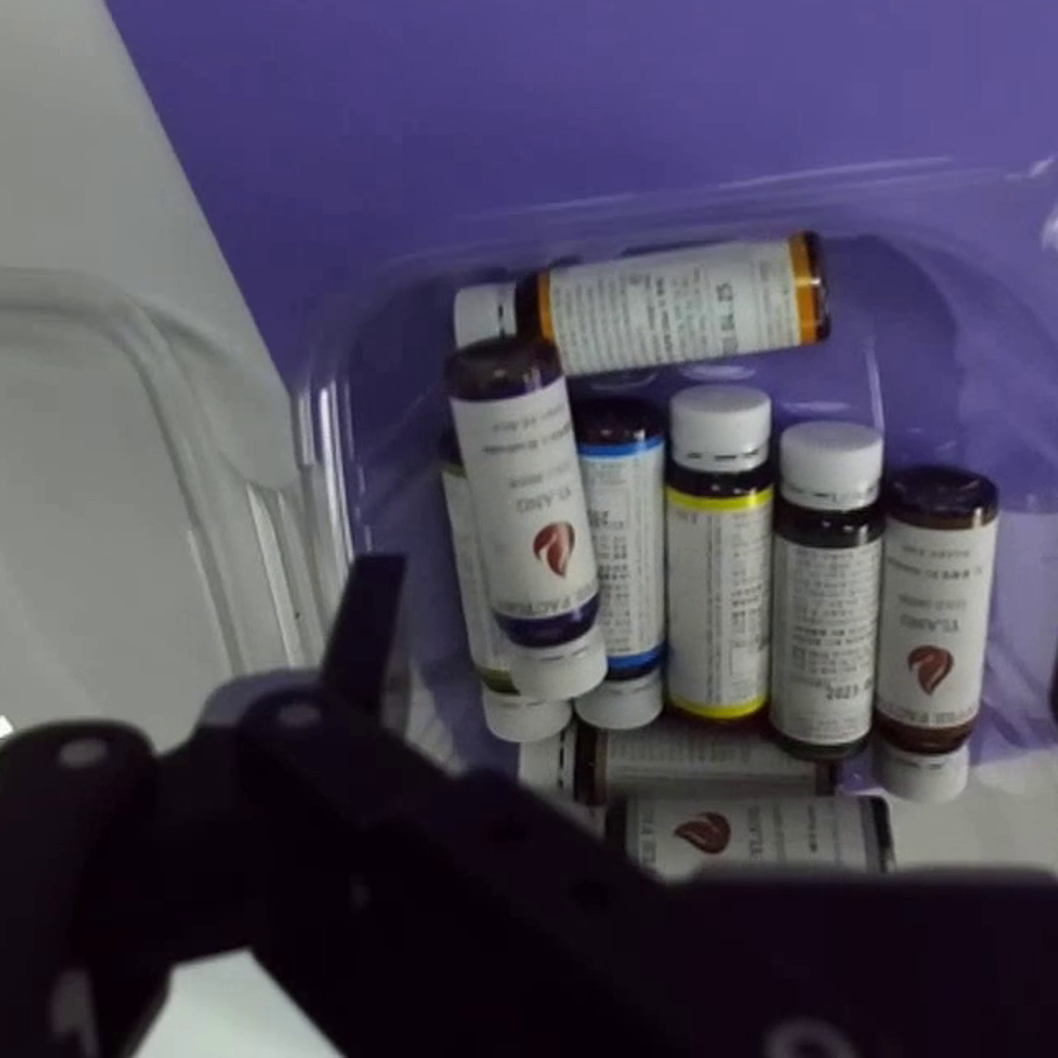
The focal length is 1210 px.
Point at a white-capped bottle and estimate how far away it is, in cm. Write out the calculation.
Position in the image: (724, 475)
Edges: (720, 386), (720, 722)
Span in the image = 722 - 386 = 336 px
Actual span: about 7.9 cm
Distance = focal length * actual span / span in the image = 1210 * 7.9 / 336 = 28.4 cm
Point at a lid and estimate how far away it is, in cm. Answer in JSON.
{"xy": [50, 533], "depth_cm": 32.0}
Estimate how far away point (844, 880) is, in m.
0.097
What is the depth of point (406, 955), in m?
0.097
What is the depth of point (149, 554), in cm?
31.8
